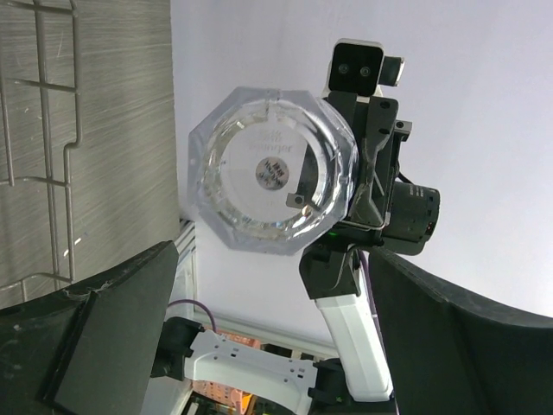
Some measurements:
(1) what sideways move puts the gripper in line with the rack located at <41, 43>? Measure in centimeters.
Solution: left 19.8 centimeters
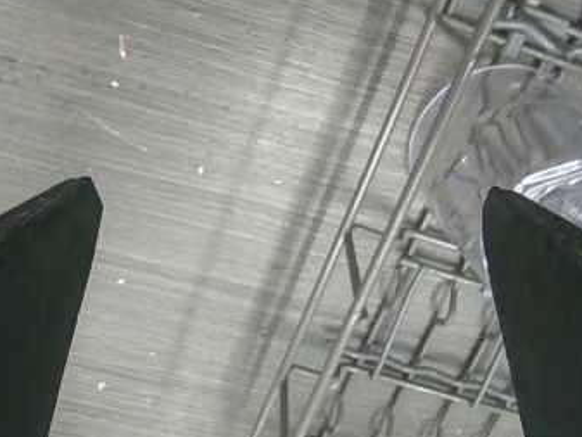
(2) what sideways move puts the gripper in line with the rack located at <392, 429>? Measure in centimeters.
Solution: right 5.4 centimeters
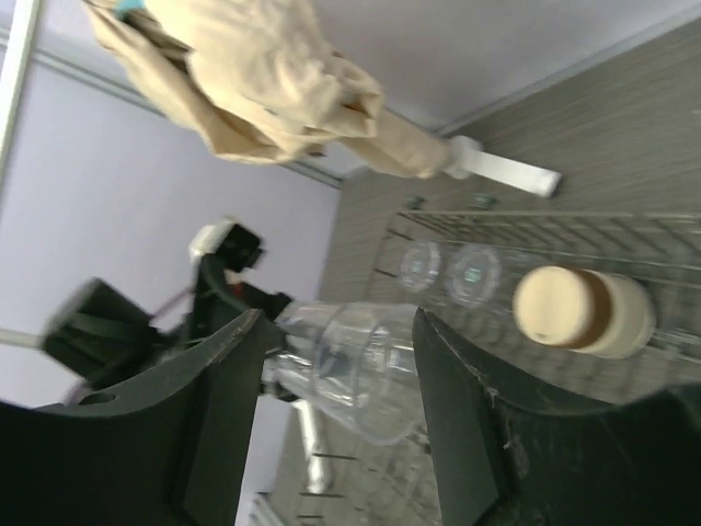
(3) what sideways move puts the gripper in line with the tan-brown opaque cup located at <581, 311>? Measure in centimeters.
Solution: right 18.0 centimeters
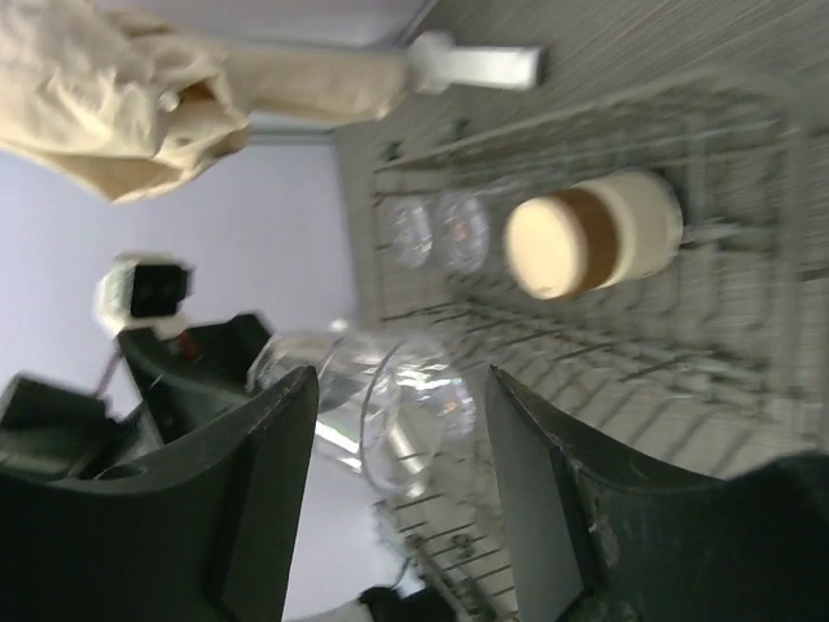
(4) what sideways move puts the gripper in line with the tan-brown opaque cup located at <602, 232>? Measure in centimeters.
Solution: right 11.8 centimeters
